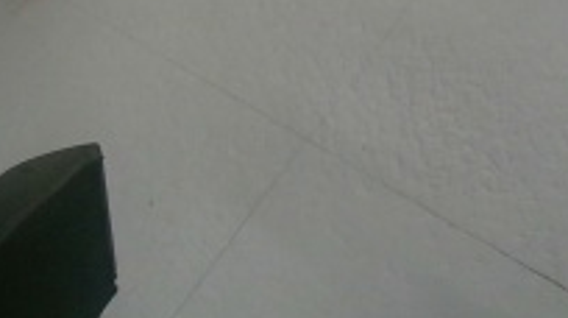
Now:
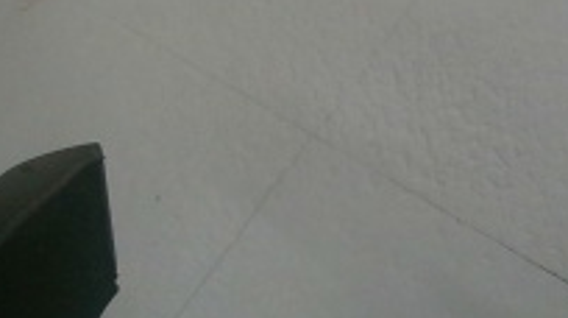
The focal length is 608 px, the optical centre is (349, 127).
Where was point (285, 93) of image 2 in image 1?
[278, 97]
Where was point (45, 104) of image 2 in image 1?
[36, 108]
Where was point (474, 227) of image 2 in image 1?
[467, 231]
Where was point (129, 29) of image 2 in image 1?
[121, 32]
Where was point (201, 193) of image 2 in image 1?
[194, 198]
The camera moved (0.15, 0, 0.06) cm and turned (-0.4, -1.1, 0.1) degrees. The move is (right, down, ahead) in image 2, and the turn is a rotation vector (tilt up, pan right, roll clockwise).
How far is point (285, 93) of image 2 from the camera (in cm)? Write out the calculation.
Same point in image 1: (278, 97)
Lens distortion: small
Without the rotation = (278, 97) rotated by (0.4, 1.1, -0.1) degrees = (290, 93)
Disparity in x = 290 - 285 = 5 px, too small to triangulate
Depth by eye ≈ 20.9 cm
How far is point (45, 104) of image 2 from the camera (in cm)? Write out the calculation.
Same point in image 1: (36, 108)
Lens distortion: small
Without the rotation = (36, 108) rotated by (0.4, 1.1, -0.1) degrees = (51, 104)
Disparity in x = 51 - 45 = 6 px, too small to triangulate
Depth by eye ≈ 22.9 cm
